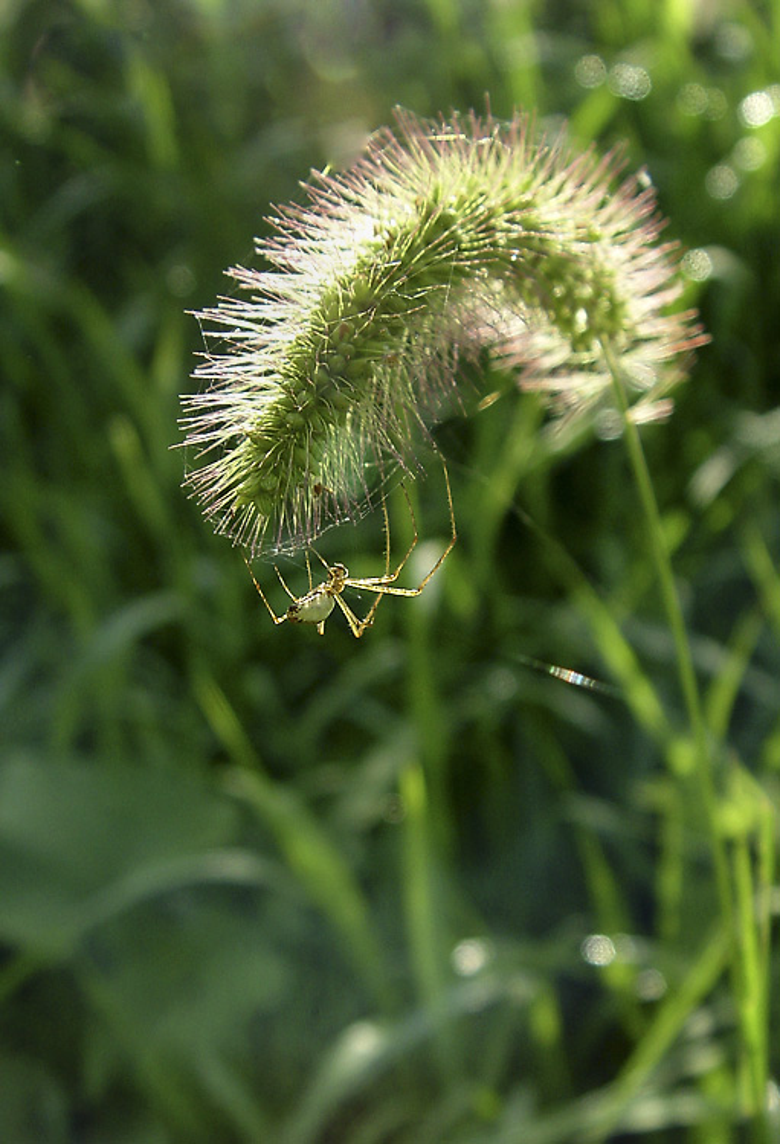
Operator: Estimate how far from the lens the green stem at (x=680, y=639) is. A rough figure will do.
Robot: about 16 centimeters
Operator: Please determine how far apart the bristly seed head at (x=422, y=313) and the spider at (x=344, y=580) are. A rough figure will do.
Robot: about 3 centimeters
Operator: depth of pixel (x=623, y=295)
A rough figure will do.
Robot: about 17 centimeters
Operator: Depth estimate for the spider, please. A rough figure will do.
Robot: about 17 centimeters
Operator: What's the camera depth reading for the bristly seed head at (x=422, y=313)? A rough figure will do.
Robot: about 15 centimeters
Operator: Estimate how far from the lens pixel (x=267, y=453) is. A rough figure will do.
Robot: about 14 centimeters
